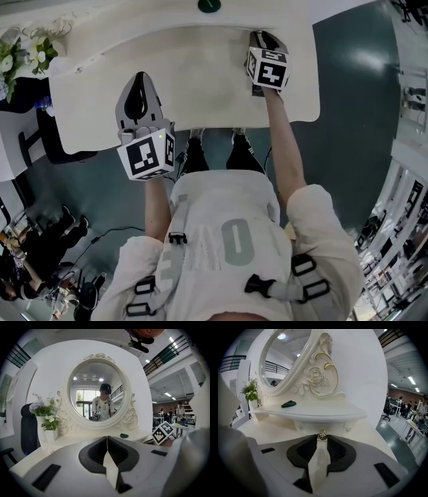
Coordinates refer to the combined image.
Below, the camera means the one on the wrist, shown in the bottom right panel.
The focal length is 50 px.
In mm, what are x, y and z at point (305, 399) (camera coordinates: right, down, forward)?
(-78, -55, 214)

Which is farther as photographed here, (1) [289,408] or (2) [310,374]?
(2) [310,374]

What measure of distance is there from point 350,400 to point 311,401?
7.05 inches

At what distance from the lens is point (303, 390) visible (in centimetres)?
19.9

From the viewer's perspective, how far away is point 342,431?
12.0 centimetres

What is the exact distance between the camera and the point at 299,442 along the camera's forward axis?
66 millimetres

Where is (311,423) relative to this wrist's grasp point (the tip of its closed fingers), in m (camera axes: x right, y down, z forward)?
(-0.019, -0.024, 0.010)

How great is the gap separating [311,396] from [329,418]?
0.515 ft

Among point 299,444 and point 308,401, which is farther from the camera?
point 308,401

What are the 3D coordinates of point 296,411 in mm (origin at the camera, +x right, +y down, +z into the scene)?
(-58, 1, 104)

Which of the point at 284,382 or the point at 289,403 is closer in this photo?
the point at 289,403

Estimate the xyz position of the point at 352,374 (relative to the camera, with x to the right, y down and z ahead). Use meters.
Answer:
(0.128, -0.161, 0.167)

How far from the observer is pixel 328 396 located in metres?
0.197

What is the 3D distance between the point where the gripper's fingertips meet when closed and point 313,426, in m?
0.026

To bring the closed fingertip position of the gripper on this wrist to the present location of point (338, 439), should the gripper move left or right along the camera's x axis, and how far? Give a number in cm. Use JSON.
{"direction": "right", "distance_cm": 3.4}

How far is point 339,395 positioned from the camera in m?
0.191

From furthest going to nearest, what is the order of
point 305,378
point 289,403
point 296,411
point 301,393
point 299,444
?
point 301,393 > point 305,378 > point 289,403 > point 296,411 > point 299,444

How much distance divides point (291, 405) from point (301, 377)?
12.5 centimetres

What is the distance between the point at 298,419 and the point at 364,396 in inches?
11.53

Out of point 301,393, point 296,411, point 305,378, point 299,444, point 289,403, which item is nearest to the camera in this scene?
point 299,444

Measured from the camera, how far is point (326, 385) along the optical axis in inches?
6.95

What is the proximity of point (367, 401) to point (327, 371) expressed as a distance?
0.793ft

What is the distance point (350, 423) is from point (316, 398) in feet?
0.532

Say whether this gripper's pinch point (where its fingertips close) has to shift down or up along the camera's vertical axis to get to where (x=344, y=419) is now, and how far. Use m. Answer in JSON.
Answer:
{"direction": "up", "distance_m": 0.040}

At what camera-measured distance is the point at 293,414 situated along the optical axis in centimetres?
9.4

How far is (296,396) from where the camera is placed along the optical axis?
0.214 meters

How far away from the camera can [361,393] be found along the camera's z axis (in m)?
0.194
